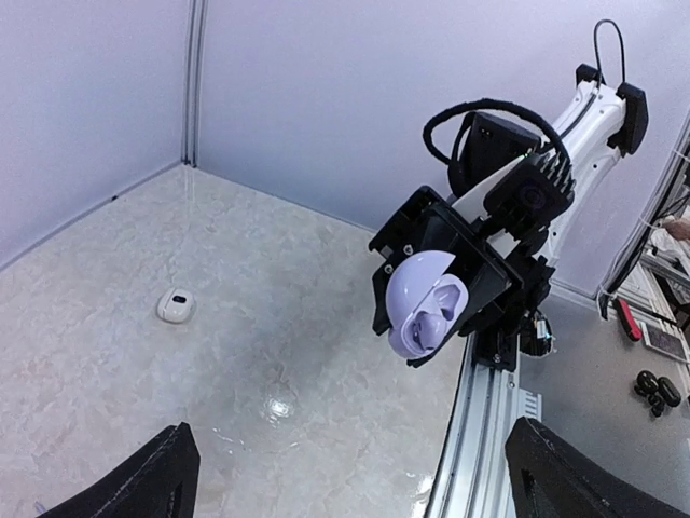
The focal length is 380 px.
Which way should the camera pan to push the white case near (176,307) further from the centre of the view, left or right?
right
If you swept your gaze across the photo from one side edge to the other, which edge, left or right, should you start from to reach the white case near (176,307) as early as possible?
left
